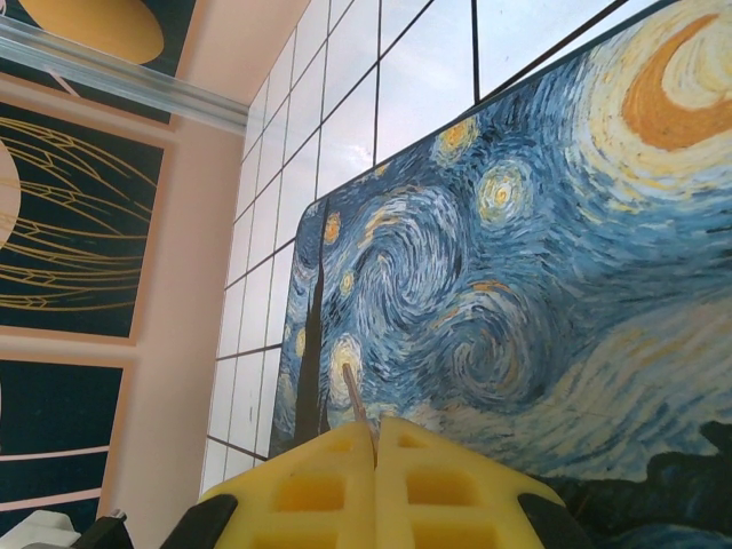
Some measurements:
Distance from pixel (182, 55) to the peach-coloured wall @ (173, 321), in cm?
39.9cm

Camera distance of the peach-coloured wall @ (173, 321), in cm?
67.1cm

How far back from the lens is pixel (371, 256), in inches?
5.8in

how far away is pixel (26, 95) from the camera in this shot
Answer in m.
0.641m

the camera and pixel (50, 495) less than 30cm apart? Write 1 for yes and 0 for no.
0

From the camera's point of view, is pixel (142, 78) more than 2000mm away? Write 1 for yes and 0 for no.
0

